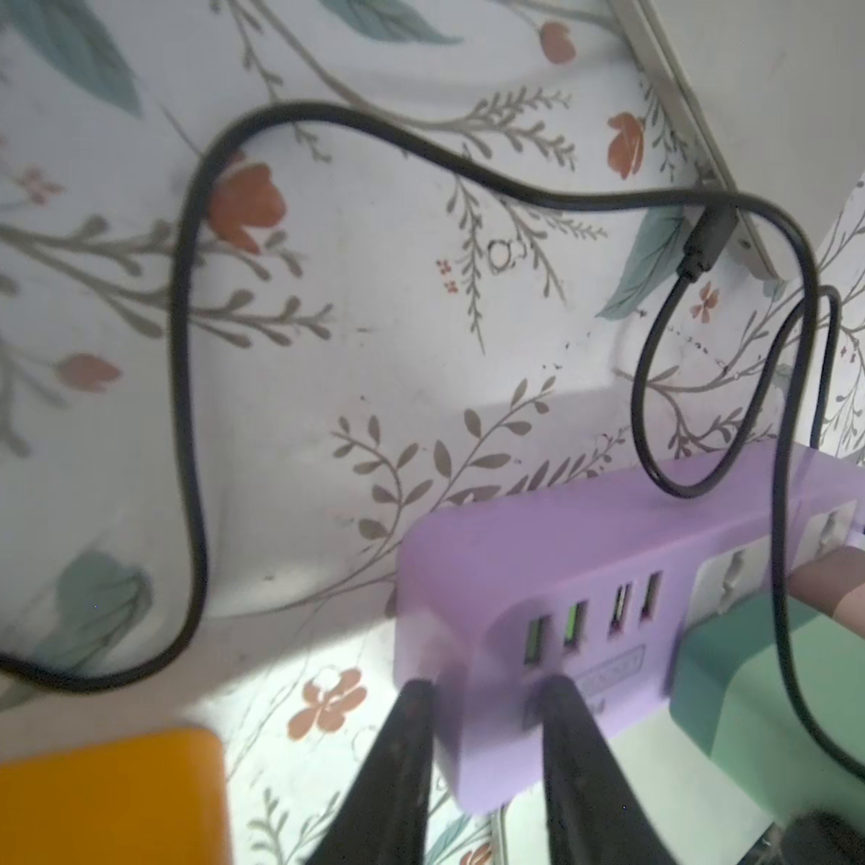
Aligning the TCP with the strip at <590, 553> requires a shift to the right.
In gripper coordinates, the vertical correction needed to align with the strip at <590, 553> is 2.5 cm up.
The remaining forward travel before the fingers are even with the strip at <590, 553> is 1.1 cm.
